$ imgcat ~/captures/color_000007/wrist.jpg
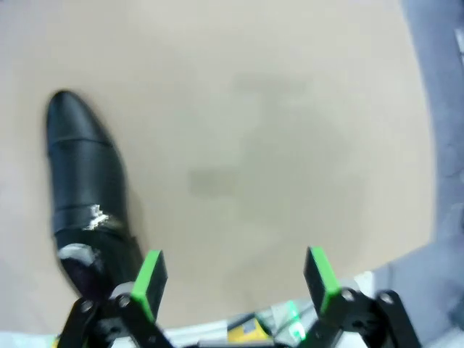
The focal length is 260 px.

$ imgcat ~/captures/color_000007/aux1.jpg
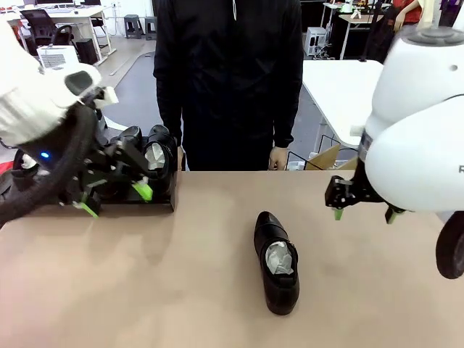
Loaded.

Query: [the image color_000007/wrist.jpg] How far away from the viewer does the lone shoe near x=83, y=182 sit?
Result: 24.2 cm
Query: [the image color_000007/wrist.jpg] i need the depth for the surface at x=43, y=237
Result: 31.5 cm
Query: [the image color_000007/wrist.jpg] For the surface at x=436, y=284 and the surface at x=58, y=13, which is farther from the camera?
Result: The surface at x=436, y=284
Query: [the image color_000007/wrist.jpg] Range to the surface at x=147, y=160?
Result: 30.4 cm
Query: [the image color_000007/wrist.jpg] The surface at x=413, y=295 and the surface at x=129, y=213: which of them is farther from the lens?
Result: The surface at x=413, y=295
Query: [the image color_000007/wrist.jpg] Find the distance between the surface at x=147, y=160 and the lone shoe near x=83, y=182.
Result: 8.4 cm
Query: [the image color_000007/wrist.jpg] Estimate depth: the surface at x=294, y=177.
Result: 32.0 cm
